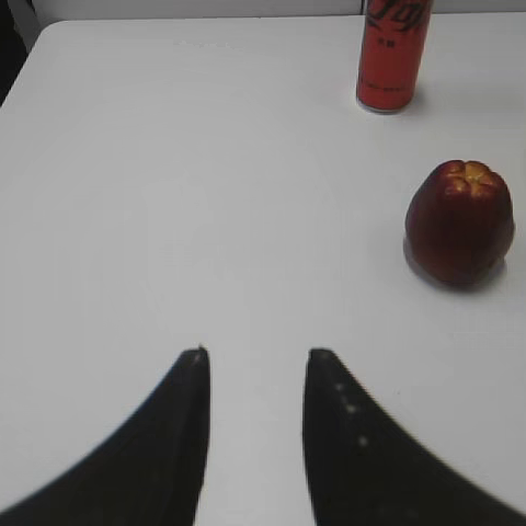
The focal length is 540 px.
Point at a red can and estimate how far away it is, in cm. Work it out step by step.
Position in the image: (392, 56)
Opposite edges: (361, 51), (421, 58)
Span in the image = √((421 − 361)² + (58 − 51)²) = 60 px
Actual span ≈ 5.2 cm
Distance from the camera = focal length × actual span ÷ span in the image = 540 × 5.2 ÷ 60 = 46.8 cm
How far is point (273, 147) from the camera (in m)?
0.481
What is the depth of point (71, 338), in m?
0.363
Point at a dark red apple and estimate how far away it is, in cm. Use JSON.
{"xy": [459, 224], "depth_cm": 34.1}
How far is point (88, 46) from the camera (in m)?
0.596
